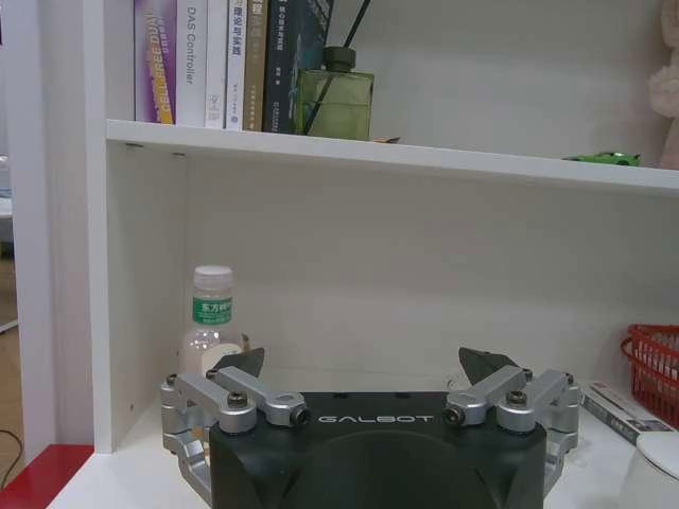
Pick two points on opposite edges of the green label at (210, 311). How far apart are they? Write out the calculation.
Actual size ≈ 3.9 cm
Edges: (193, 311), (231, 311)
Size in the image = 231 - 193 = 38 px
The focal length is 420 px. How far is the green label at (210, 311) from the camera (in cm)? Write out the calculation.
Distance from the camera = focal length · actual size / size in the image = 420 · 3.9 / 38 = 43.1 cm
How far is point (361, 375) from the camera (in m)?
0.680
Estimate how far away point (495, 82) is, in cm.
62.3
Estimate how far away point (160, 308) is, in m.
0.564
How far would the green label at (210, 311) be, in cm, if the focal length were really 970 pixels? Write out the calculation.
Distance from the camera = focal length · actual size / size in the image = 970 · 3.9 / 38 = 99.6 cm
